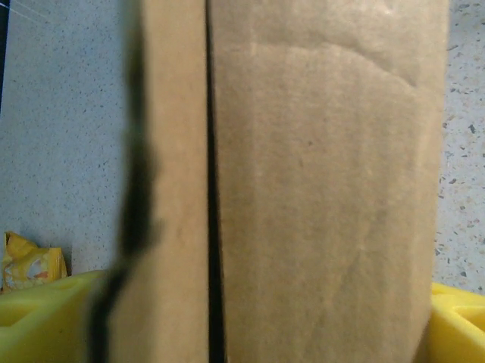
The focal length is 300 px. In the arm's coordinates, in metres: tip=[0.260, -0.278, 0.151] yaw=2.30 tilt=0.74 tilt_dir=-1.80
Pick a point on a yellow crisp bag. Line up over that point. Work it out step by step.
Yellow crisp bag: at (29, 266)
Spot straight below the gripper: (335, 247)
Offset right in the image ~ -0.323 m
Offset up in the image ~ -0.034 m
Image right, in the arm's axes = (cos(yaw), sin(yaw)) = (cos(2.30), sin(2.30)) = (-0.666, 0.746)
Image up, in the arm's axes = (-sin(yaw), cos(yaw)) = (-0.746, -0.666)
Move = offset right * image right + offset up * image up = -0.323 * (-0.666, 0.746) + (-0.034) * (-0.746, -0.666) = (0.240, -0.218) m
Target = tip + move = (0.260, -0.278) + (0.240, -0.218) = (0.500, -0.496) m
Length of the move = sqrt(0.240**2 + (-0.218)**2) = 0.324 m
Lined up already (within 0.02 m)? 0.324 >= 0.02, so no
